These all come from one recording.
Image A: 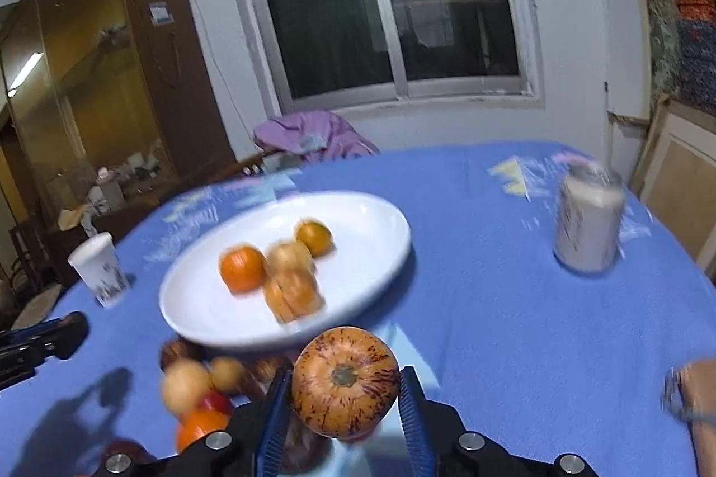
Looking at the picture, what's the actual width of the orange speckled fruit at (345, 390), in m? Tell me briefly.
roughly 0.036 meters
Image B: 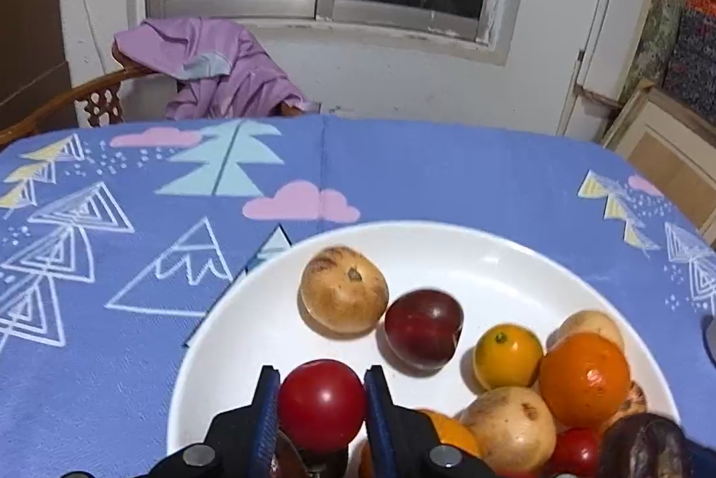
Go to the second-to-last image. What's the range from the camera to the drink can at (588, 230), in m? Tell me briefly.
I'd estimate 0.234 meters.
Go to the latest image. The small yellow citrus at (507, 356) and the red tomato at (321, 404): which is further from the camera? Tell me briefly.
The small yellow citrus, by depth.
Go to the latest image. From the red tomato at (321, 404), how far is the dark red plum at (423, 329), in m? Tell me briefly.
0.091 meters
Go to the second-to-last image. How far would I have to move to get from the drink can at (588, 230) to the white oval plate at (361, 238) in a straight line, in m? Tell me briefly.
That's roughly 0.227 meters.
